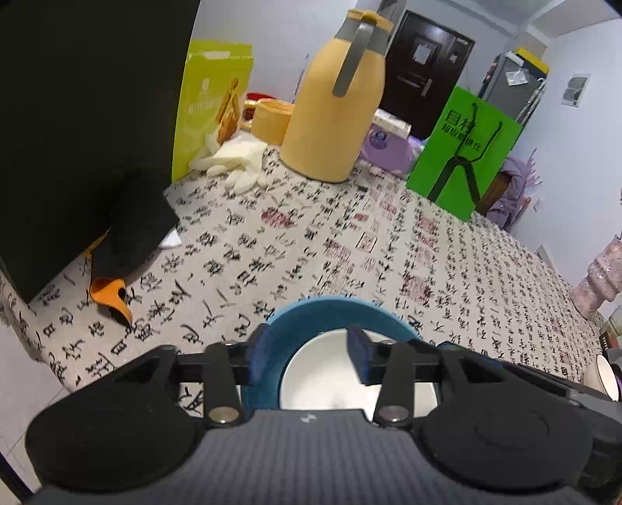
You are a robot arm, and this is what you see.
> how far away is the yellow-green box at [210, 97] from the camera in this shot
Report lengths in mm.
360mm
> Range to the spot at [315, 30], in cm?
213.9cm
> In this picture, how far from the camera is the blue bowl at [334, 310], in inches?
8.7in
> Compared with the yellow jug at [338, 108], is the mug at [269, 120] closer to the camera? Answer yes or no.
No
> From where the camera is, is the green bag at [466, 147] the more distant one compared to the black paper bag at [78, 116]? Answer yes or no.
Yes
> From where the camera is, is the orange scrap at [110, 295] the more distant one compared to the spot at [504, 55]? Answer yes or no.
No
